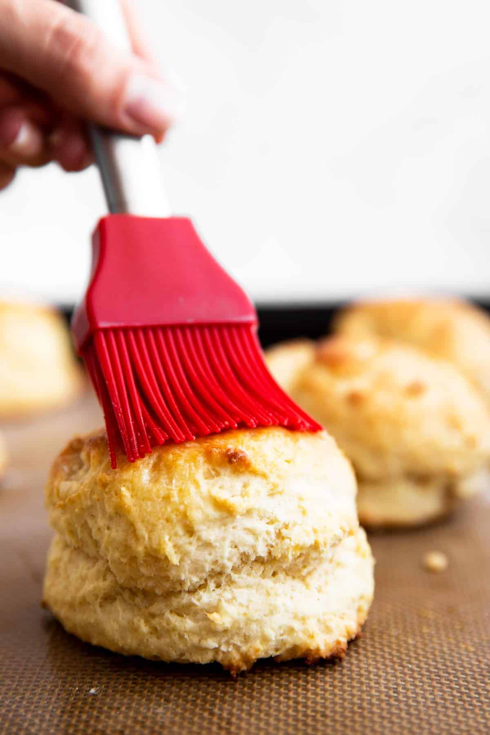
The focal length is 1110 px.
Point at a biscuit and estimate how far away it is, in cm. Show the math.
Location: (211, 548)
Edge pixels: (52, 542), (369, 554)
Apparent span = sqrt((369 - 52)^2 + (554 - 542)^2) = 317 px
True span: about 6.1 cm
Depth = focal length * true span / apparent span = 1110 * 6.1 / 317 = 21.4 cm
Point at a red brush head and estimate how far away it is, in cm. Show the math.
Location: (172, 340)
Edge pixels: (103, 219), (220, 430)
Apparent span = sqrt((220 - 103)^2 + (430 - 219)^2) = 241 px
True span: about 4.9 cm
Depth = focal length * true span / apparent span = 1110 * 4.9 / 241 = 22.6 cm
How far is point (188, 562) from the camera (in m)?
0.209
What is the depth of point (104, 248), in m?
0.234
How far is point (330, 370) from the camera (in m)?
0.332
